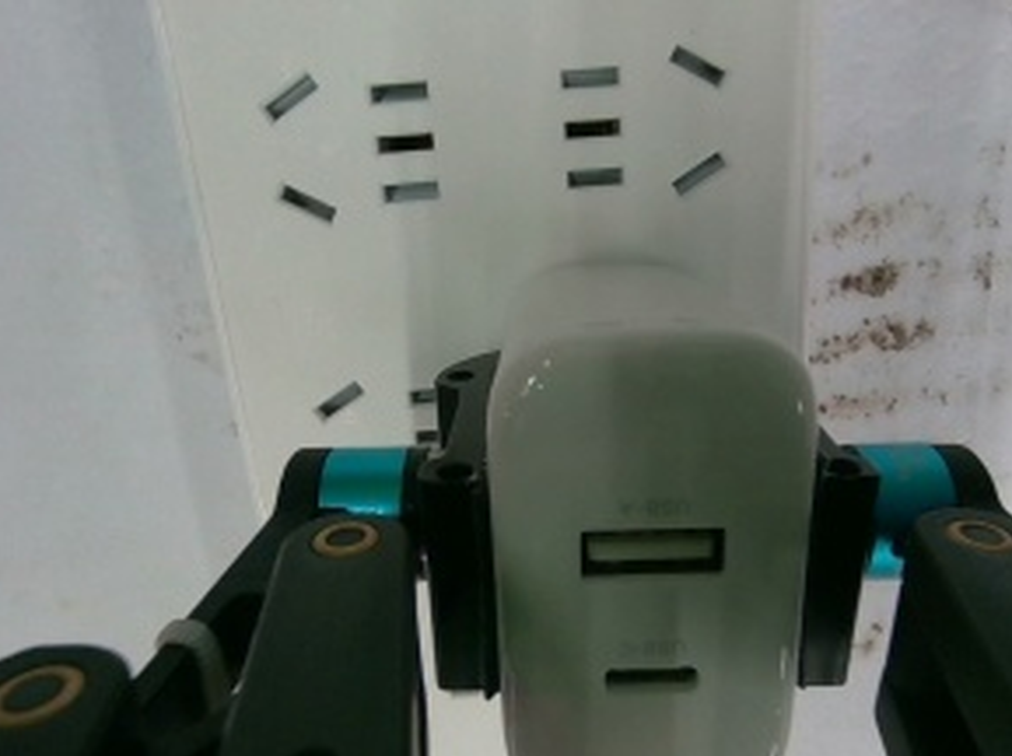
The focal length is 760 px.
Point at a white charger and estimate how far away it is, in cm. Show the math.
Pixel: (653, 579)
Endpoints: (495, 535), (810, 535)
Apparent span = 810 − 495 = 315 px
Real span ≈ 3.1 cm
Distance from the camera = focal length × real span / apparent span = 760 × 3.1 / 315 = 7.5 cm
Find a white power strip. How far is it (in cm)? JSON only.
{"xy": [484, 211], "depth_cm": 10.6}
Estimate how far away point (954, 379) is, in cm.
14.5
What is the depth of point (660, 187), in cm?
10.5
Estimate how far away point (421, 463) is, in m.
0.086
